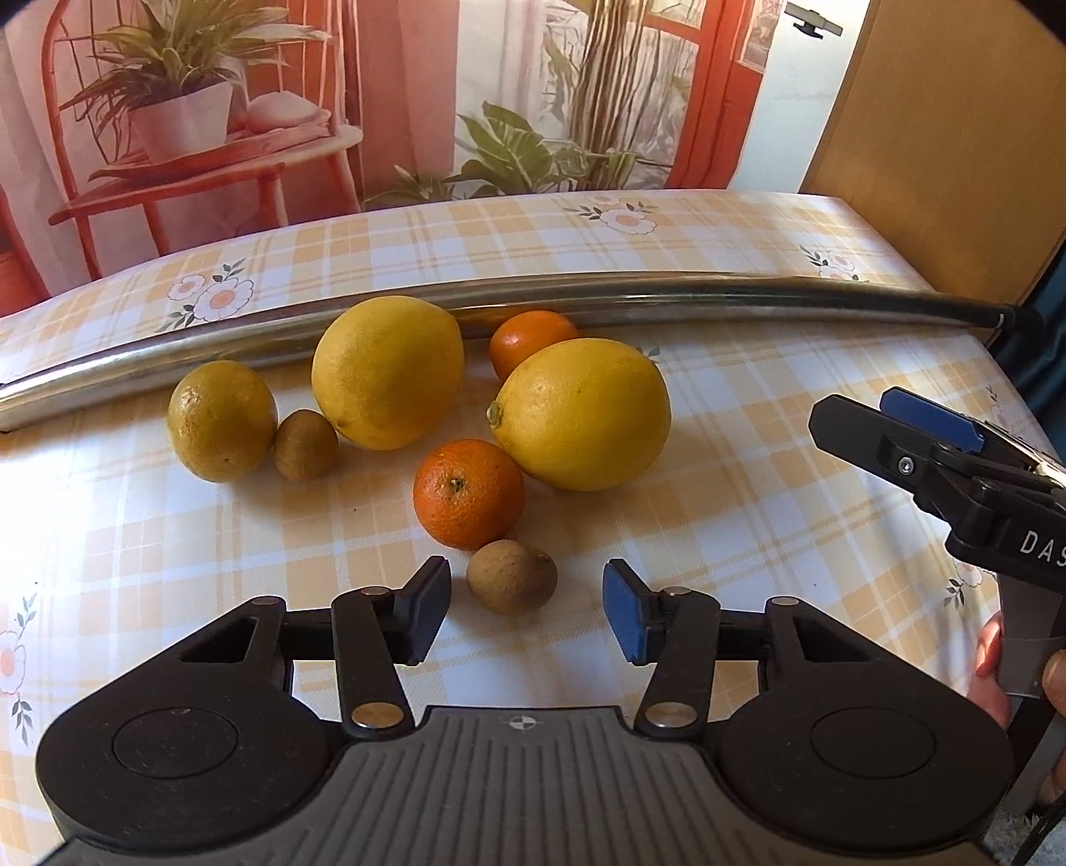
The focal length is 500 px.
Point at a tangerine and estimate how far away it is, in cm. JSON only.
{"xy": [468, 493], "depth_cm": 15.6}
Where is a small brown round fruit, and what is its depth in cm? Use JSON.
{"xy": [512, 577], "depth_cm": 14.9}
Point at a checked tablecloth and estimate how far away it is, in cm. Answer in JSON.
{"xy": [767, 507], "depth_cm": 19.7}
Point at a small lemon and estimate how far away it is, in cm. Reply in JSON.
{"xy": [222, 422], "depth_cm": 15.5}
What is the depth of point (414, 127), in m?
0.49
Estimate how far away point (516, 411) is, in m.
0.16
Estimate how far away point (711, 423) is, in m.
0.22
